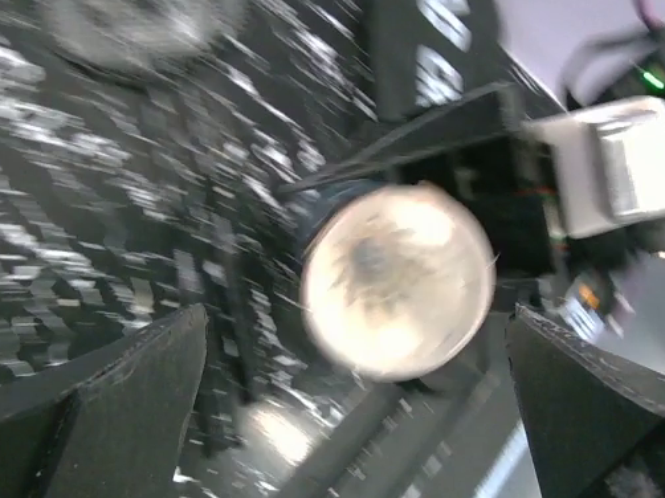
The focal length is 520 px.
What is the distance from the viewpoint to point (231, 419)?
47.2cm

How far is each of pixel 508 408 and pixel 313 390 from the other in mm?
224

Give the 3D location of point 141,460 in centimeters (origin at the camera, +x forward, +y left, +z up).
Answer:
(10.8, 3.9, -4.4)

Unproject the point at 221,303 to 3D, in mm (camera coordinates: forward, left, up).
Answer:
(527, 111, -55)

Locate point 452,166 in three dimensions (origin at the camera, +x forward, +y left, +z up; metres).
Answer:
(0.280, -0.066, 0.045)

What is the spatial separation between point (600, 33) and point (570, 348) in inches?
32.49

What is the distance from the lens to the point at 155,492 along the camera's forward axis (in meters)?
0.12

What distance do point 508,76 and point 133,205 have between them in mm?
573

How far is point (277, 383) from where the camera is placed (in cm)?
51.4

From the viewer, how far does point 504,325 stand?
604 mm

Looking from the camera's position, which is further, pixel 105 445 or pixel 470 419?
pixel 470 419

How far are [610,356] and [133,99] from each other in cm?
59.2

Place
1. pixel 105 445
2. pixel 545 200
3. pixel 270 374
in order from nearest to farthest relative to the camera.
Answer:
pixel 105 445, pixel 545 200, pixel 270 374

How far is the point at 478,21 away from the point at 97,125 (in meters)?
0.56

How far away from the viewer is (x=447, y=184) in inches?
11.33

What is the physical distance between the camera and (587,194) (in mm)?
235

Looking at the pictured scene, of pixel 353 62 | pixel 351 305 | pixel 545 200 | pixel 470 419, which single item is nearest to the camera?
pixel 351 305

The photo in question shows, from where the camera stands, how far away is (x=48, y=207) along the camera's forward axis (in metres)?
0.52

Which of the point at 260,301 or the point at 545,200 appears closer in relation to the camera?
the point at 545,200

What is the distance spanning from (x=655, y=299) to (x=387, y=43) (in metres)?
0.52

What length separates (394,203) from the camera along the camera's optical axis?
177mm

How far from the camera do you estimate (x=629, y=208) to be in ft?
0.65

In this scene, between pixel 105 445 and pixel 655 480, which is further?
pixel 105 445
